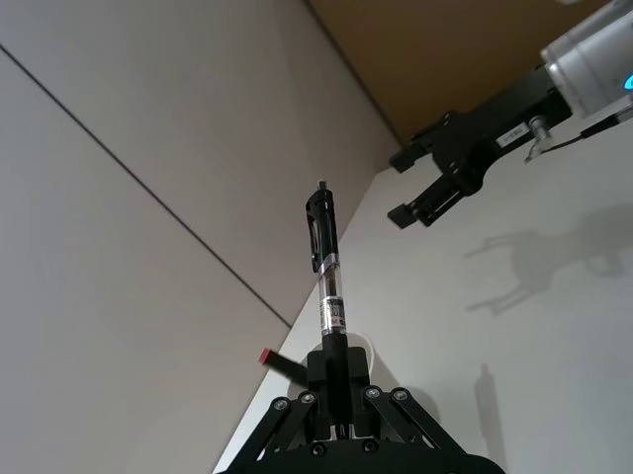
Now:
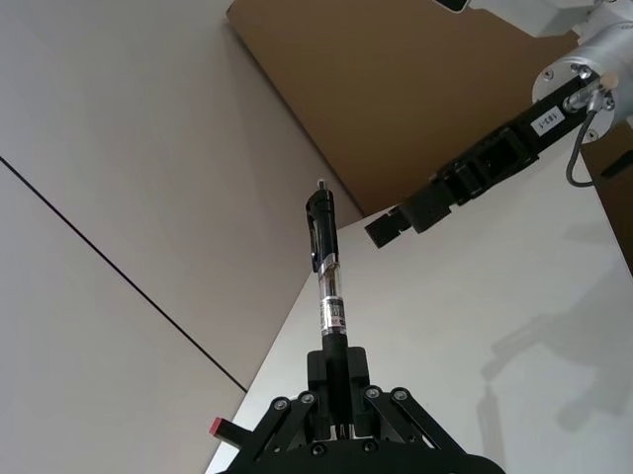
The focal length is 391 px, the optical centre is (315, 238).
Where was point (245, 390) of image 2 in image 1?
[290, 326]
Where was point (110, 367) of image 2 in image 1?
[166, 297]
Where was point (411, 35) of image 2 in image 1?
out of view
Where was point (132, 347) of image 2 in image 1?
[185, 279]
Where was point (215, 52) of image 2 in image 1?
out of view
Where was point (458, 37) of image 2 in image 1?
out of view
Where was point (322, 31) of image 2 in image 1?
out of view
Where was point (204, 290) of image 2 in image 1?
[252, 229]
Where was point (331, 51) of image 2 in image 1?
out of view
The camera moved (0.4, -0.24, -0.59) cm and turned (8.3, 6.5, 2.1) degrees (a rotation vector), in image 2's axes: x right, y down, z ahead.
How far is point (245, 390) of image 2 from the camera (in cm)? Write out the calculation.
In image 1: (290, 326)
Lens distortion: small
Corrected for the turn = (290, 326) rotated by (-8.3, -6.5, -2.1) degrees = (247, 391)
Shift in x = 247 - 245 = 2 px, too small to triangulate
Estimated depth ≈ 63.6 cm
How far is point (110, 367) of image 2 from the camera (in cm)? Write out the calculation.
In image 1: (166, 297)
Lens distortion: small
Corrected for the turn = (166, 297) rotated by (-8.3, -6.5, -2.1) degrees = (110, 368)
Shift in y = 368 - 367 = 1 px, too small to triangulate
Estimated depth ≈ 49.1 cm
